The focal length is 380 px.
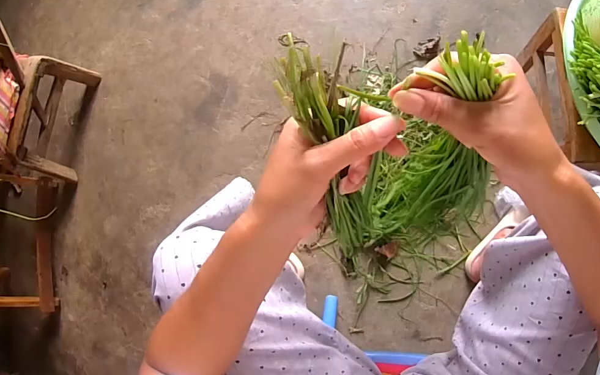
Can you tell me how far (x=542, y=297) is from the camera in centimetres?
35.0

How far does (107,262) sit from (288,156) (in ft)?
2.996

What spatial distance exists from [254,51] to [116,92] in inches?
16.85

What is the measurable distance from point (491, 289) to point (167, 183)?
2.514 feet

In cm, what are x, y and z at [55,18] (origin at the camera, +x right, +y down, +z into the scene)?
(-90.4, -55.7, 104.8)

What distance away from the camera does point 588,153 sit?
0.457 metres

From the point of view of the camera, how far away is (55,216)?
99.6 centimetres

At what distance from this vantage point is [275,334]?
414 mm

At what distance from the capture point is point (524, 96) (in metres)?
0.205

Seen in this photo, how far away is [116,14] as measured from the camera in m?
0.994

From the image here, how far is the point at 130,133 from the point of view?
956 mm

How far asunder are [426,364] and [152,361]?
0.360 metres

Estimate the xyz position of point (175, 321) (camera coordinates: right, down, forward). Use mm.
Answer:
(-111, 121, 308)

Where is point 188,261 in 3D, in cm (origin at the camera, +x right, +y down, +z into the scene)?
(-11.6, 7.9, 37.8)

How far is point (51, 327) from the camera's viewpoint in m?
1.005

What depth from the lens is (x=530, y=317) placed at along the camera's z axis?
1.173 ft
